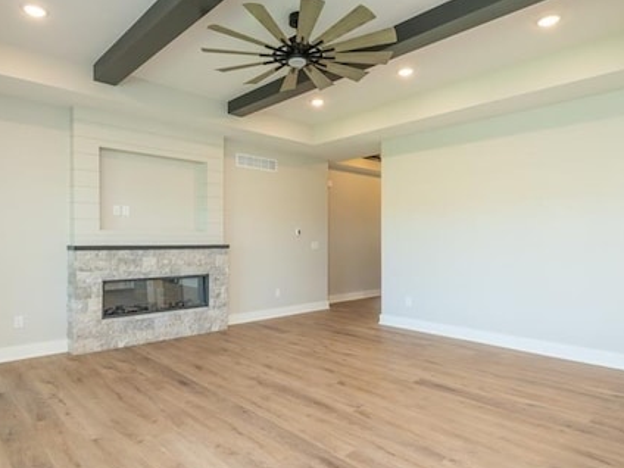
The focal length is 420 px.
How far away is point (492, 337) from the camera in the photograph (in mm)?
5261

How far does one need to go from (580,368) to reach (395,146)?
11.5 ft

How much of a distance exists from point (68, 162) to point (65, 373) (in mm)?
2290

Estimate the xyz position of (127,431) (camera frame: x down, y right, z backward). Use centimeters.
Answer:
(130, -122, -266)

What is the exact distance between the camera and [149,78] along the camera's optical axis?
457cm

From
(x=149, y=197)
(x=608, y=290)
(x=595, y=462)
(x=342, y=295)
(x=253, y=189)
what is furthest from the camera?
(x=342, y=295)

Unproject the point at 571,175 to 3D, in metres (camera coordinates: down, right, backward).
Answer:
(-0.61, 2.71, -4.70)

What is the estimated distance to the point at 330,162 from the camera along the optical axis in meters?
8.08

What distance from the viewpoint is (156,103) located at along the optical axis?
4.69 m

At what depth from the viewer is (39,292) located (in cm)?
433

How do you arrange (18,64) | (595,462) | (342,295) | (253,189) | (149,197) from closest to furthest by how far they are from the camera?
1. (595,462)
2. (18,64)
3. (149,197)
4. (253,189)
5. (342,295)

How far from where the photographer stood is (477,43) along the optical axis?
3.88 metres

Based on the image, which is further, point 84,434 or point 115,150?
point 115,150

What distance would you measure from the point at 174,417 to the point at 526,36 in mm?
4174

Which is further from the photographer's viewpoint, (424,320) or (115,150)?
(424,320)

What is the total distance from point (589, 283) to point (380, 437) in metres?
3.14

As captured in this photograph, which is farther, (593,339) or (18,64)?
(593,339)

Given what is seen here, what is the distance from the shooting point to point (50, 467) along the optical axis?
219 centimetres

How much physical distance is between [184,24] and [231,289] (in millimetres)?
3914

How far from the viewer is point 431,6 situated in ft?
10.7

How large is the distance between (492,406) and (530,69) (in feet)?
10.4

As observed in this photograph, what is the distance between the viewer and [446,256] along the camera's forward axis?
18.8 ft

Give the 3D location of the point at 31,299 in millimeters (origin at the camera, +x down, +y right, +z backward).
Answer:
(705, -3019, -4278)
